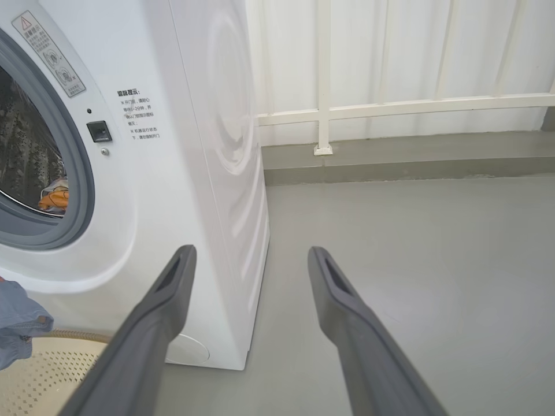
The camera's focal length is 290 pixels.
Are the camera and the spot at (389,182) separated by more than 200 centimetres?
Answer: No
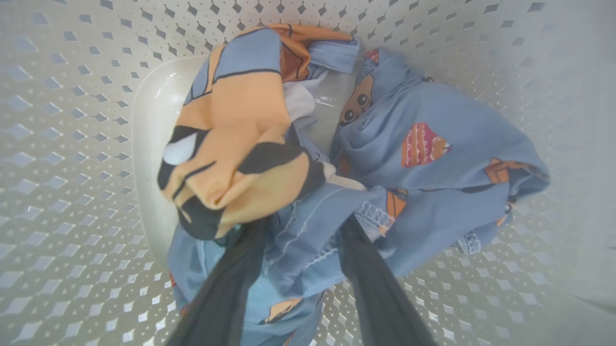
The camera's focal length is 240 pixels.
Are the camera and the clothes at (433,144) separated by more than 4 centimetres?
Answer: Yes
